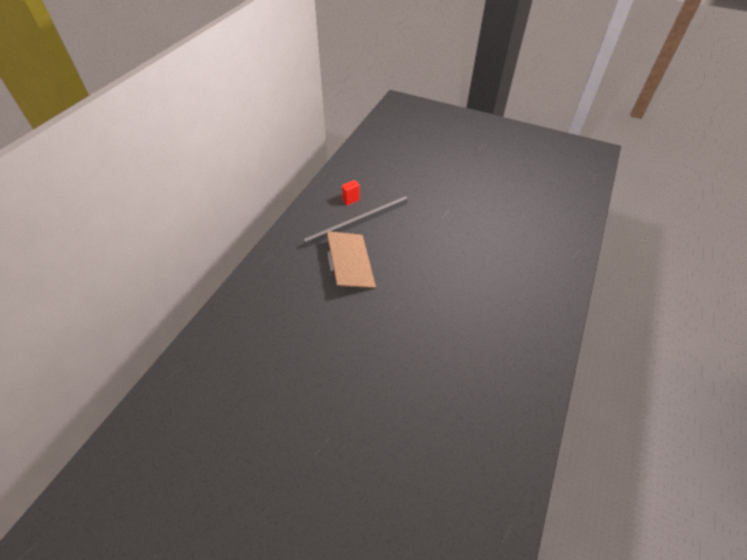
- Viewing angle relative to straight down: 39°
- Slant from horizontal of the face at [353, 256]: 19°
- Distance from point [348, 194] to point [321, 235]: 14cm
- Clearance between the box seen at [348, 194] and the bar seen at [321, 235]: 7cm
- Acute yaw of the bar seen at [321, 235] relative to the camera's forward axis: 57°
